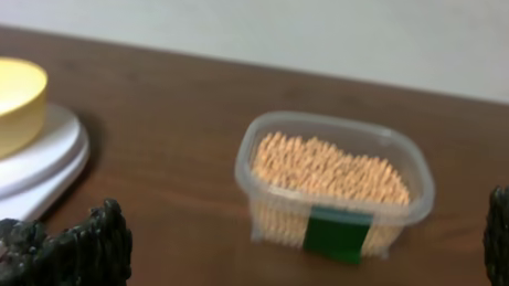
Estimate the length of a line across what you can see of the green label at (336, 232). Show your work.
Actual size ≈ 4.6 cm
Opposite edges: (307, 225), (363, 240)
Apparent size = √((363 − 307)² + (240 − 225)²) = 58 px
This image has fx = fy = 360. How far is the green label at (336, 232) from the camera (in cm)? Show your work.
Distance = focal length × actual size / apparent size = 360 × 4.6 / 58 = 28.6 cm
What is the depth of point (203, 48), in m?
0.616
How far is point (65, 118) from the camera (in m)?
0.349
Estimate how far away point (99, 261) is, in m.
0.084
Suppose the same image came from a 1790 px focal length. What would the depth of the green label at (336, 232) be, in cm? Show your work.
Distance = focal length × actual size / apparent size = 1790 × 4.6 / 58 = 142.0 cm
